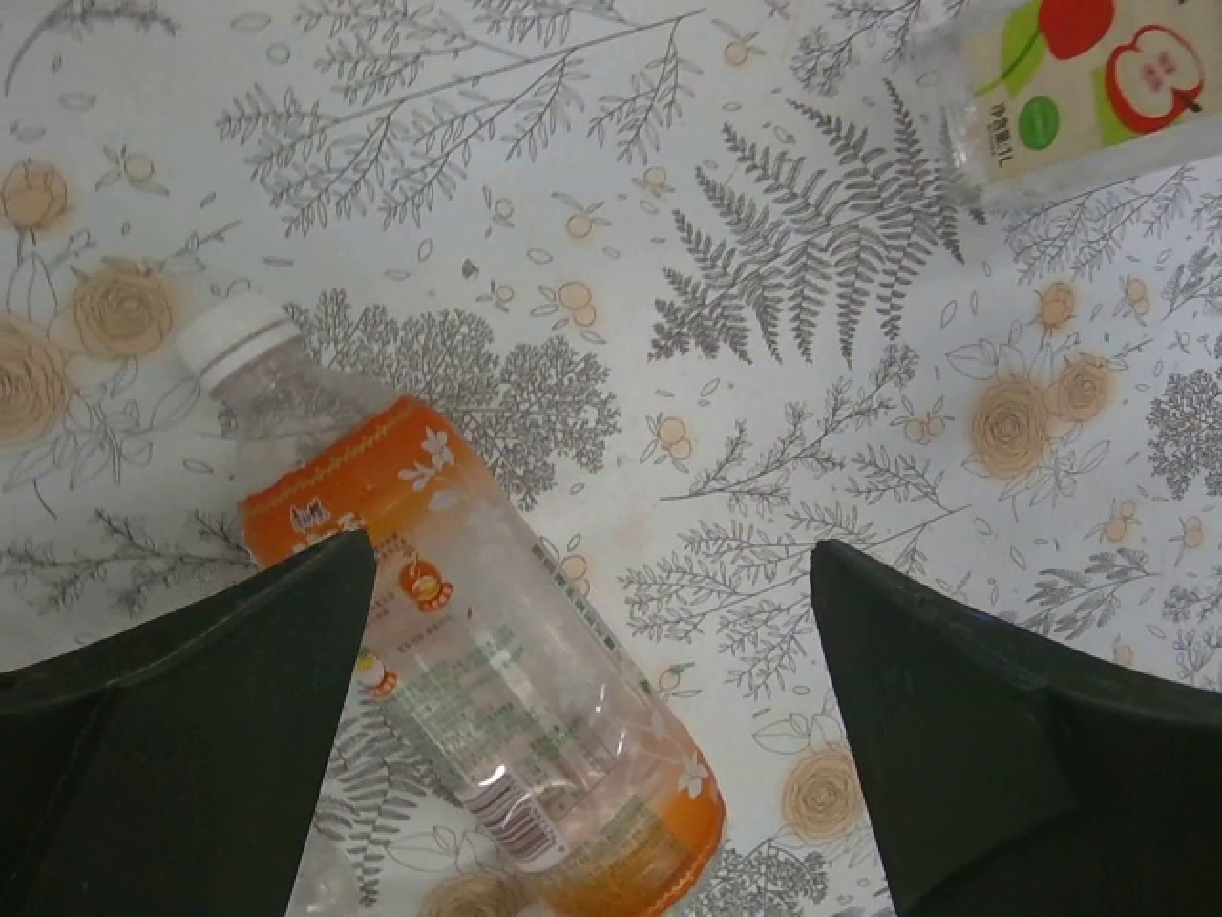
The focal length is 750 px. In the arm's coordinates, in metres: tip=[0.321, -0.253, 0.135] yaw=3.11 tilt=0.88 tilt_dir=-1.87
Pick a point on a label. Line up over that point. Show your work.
Label: pixel (1075, 77)
Where the gripper would land: (518, 518)
Offset right in the image: about 0.170 m
Offset up in the image: about 0.135 m
Image right, in the arm's axes = (cos(yaw), sin(yaw)) = (cos(3.11), sin(3.11)) = (-1.000, 0.032)
Image up, in the arm's axes = (-sin(yaw), cos(yaw)) = (-0.032, -1.000)
Move = offset right * image right + offset up * image up = 0.170 * (-1.000, 0.032) + 0.135 * (-0.032, -1.000) = (-0.174, -0.130) m
New position = tip + move = (0.321, -0.253) + (-0.174, -0.130) = (0.147, -0.383) m
Distance to move = sqrt((-0.174)^2 + (-0.130)^2) = 0.217 m
Lined up before moving (within 0.02 m)? 0.217 >= 0.02, so no
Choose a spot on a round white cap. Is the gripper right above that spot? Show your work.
Round white cap: pixel (243, 325)
Where the gripper would land: (518, 518)
Offset right in the image: about -0.073 m
Offset up in the image: about 0.053 m
Image right, in the arm's axes = (cos(yaw), sin(yaw)) = (cos(3.11), sin(3.11)) = (-1.000, 0.032)
Image up, in the arm's axes = (-sin(yaw), cos(yaw)) = (-0.032, -1.000)
Move = offset right * image right + offset up * image up = -0.073 * (-1.000, 0.032) + 0.053 * (-0.032, -1.000) = (0.071, -0.055) m
New position = tip + move = (0.321, -0.253) + (0.071, -0.055) = (0.392, -0.308) m
Distance to move = sqrt(0.071^2 + (-0.055)^2) = 0.090 m
Lined up (within 0.02 m)? 0.090 >= 0.02, so no
